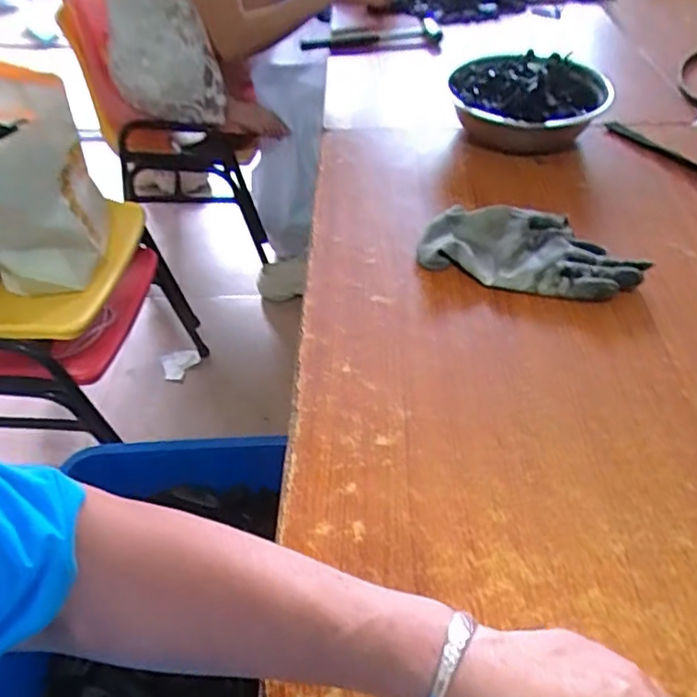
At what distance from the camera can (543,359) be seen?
1.627 feet

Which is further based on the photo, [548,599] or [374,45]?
[374,45]

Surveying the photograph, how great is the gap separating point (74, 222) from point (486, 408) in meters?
0.671

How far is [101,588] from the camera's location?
28.0 centimetres

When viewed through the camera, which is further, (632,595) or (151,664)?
(632,595)

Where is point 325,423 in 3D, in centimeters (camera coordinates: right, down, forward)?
(-1.7, 5.8, 45.4)

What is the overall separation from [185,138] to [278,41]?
31.4 centimetres

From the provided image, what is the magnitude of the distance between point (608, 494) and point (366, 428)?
6.95 inches

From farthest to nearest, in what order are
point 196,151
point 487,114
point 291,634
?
point 196,151 → point 487,114 → point 291,634

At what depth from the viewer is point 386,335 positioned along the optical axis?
20.47 inches

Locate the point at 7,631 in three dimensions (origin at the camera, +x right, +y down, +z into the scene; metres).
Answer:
(-0.150, 0.125, 0.260)

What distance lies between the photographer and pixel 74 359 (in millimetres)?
899

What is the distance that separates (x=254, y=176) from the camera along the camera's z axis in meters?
1.475

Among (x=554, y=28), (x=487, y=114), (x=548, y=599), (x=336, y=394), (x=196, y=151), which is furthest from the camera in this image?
(x=196, y=151)

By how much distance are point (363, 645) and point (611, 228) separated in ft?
1.701

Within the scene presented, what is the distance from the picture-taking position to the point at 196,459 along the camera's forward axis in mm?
781

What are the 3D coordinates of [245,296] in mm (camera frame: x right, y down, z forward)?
(-263, -132, 1498)

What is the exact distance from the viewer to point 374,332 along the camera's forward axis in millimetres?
521

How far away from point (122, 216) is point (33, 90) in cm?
24.6

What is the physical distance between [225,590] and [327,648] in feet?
0.180

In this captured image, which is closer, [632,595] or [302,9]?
[632,595]

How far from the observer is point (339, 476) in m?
0.423

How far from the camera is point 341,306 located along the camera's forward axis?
21.31 inches
